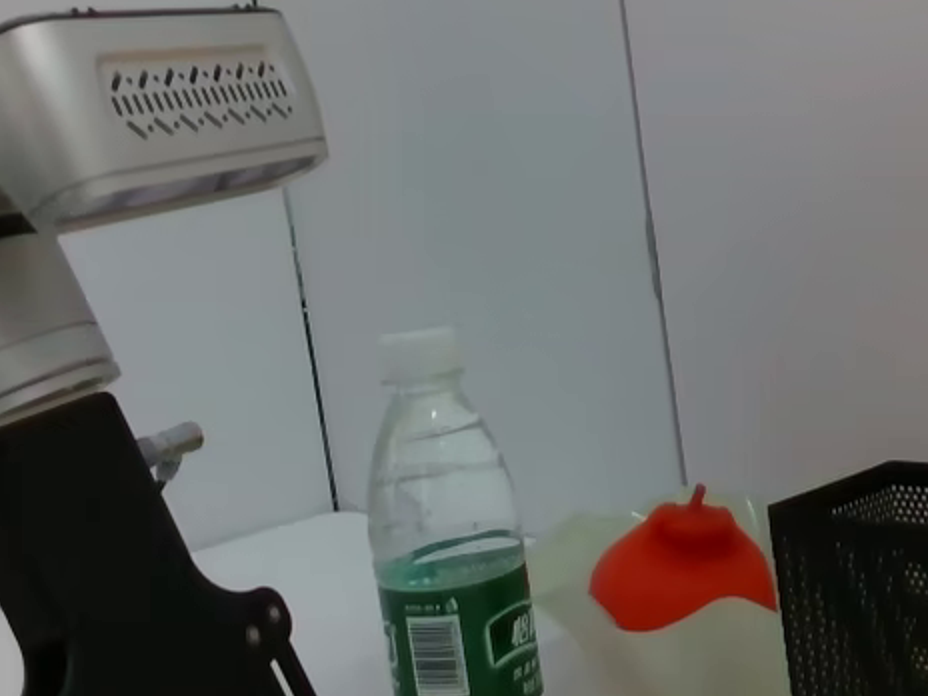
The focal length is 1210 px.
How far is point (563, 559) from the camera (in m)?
0.600
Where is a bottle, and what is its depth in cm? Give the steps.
Pixel: (447, 543)
Endpoints: (377, 573), (522, 552)
Apparent span = sqrt((522 - 377)^2 + (573 - 552)^2) = 147 px
True span: about 5.6 cm
Distance from the camera = focal length * true span / apparent span = 1210 * 5.6 / 147 = 46.1 cm
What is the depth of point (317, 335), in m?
1.009
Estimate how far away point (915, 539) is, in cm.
35.0
